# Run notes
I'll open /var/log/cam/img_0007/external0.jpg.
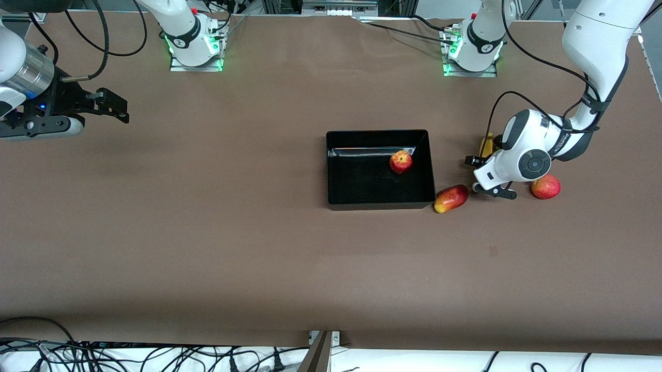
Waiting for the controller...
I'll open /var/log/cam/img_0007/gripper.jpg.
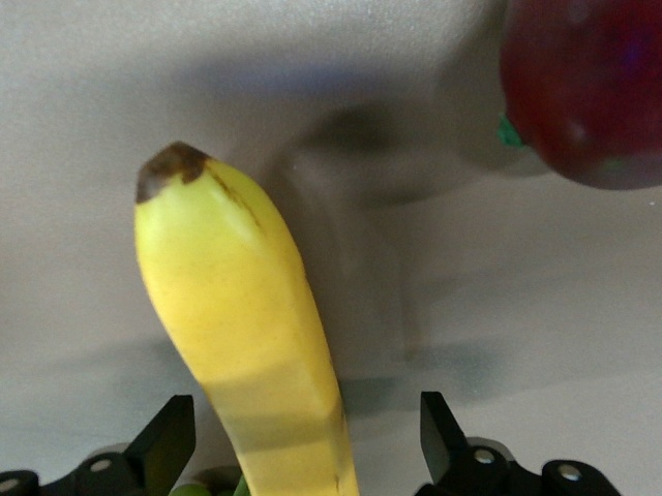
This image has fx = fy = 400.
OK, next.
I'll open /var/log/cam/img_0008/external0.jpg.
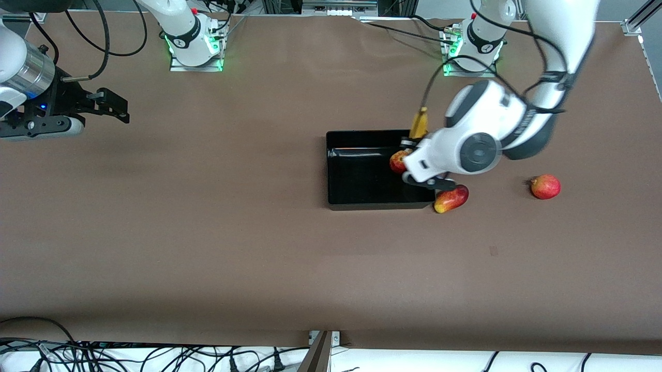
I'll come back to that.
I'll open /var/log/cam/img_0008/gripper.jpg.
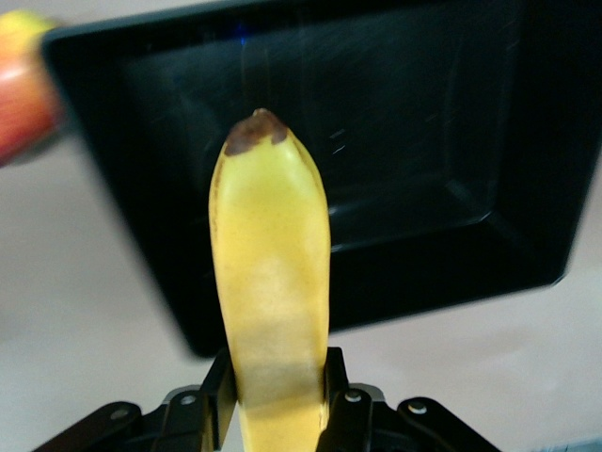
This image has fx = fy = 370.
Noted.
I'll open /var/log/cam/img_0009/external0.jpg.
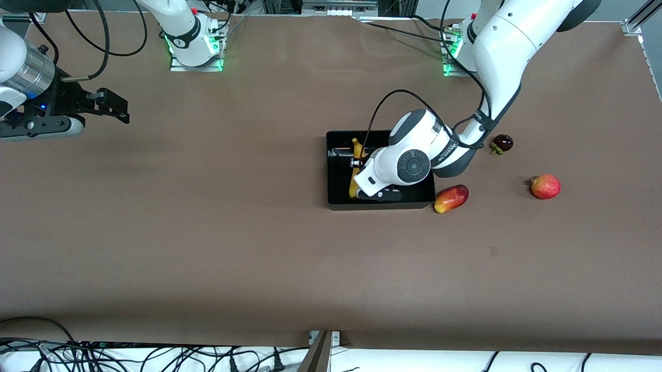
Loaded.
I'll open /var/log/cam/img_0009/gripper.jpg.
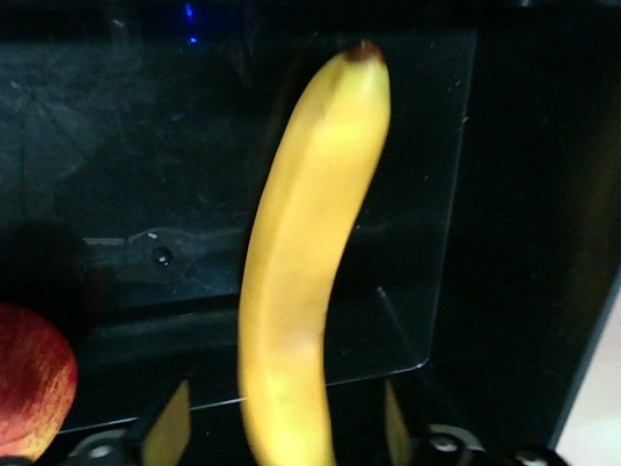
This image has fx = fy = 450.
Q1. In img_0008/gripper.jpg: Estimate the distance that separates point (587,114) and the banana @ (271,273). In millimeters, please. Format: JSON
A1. {"value_mm": 257}

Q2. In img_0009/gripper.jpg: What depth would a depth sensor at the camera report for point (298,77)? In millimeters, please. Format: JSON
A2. {"value_mm": 189}

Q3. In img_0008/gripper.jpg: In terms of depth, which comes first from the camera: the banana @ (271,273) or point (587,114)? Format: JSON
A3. {"value": "banana @ (271,273)"}

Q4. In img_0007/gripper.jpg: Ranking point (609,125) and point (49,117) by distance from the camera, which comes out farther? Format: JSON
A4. {"value": "point (49,117)"}

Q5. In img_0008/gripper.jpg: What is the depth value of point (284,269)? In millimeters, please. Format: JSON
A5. {"value_mm": 123}

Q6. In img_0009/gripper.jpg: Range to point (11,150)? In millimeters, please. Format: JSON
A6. {"value_mm": 181}

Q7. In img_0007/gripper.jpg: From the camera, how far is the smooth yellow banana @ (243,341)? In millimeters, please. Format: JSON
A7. {"value_mm": 96}

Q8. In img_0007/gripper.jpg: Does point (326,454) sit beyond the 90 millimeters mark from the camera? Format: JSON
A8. {"value": true}

